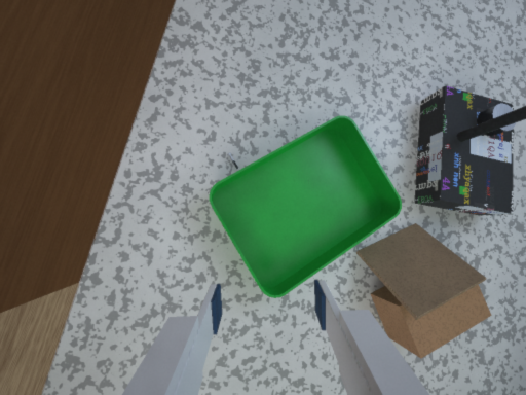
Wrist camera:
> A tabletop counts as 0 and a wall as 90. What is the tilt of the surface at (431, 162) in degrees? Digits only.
90
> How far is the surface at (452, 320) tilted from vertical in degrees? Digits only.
90
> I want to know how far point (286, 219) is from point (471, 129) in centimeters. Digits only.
21.4
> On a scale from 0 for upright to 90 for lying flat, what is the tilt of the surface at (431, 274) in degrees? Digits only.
45
